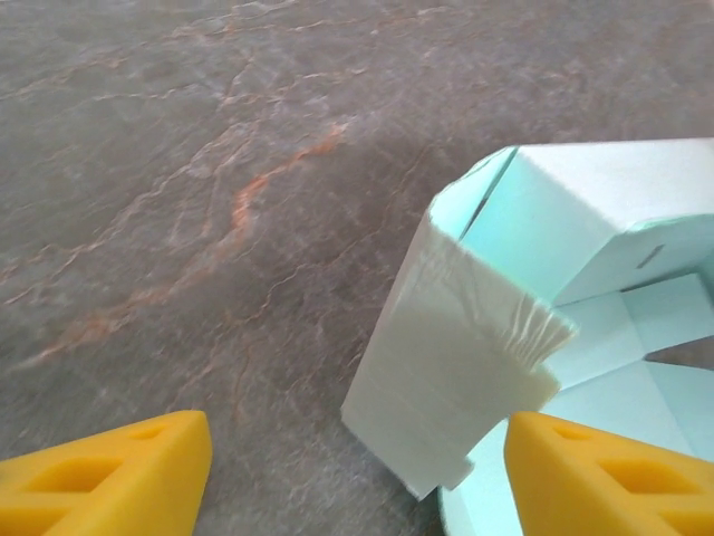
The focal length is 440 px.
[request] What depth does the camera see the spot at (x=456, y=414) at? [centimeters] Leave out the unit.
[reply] 11.8
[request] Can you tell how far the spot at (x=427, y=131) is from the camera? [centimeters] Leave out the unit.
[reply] 26.3
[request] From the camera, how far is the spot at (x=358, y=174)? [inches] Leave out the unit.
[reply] 9.1
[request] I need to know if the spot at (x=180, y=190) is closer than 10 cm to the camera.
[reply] No.
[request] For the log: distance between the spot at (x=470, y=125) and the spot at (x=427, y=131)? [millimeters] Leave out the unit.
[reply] 35
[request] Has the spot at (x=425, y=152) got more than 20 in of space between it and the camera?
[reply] No.
